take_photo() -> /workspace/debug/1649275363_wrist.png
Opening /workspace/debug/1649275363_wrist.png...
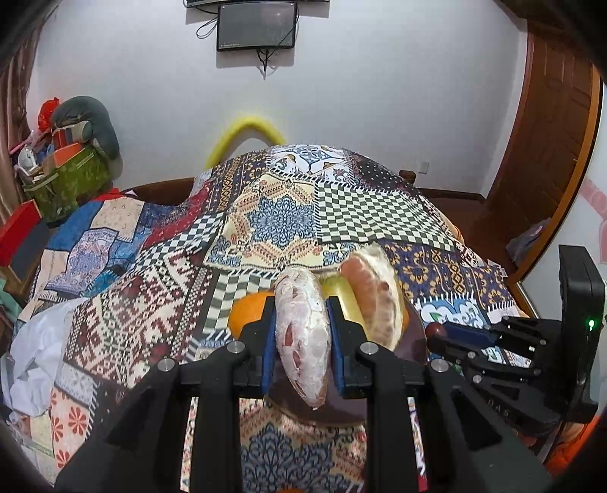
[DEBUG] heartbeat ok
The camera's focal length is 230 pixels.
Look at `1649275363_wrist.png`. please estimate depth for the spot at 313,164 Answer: About 20.3 in
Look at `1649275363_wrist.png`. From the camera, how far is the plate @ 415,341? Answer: About 8.5 in
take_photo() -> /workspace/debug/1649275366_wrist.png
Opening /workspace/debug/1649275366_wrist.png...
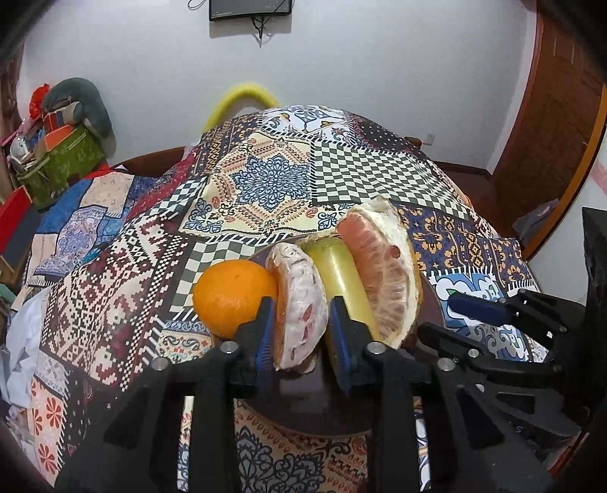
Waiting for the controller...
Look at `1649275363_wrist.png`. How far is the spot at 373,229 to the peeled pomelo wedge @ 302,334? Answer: About 12.5 in
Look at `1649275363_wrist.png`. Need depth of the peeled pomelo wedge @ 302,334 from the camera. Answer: About 3.6 in
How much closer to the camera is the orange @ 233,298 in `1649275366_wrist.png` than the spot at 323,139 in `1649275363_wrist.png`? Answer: 46.3 in
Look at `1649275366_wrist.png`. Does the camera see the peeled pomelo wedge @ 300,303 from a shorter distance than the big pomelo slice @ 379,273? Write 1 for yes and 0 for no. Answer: 1
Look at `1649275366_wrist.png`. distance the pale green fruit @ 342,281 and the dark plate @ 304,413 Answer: About 3.8 in
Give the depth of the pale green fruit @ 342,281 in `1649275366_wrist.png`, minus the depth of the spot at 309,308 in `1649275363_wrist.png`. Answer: 1.9 in
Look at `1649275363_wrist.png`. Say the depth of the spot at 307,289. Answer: About 4.6 in
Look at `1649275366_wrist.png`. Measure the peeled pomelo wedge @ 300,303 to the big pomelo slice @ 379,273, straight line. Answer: About 2.7 in
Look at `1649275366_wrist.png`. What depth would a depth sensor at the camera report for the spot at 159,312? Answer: About 6.8 in
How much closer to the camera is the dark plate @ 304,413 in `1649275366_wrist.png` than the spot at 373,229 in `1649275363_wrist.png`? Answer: 10.0 in
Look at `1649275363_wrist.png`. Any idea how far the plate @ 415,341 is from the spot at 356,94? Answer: About 53.5 in
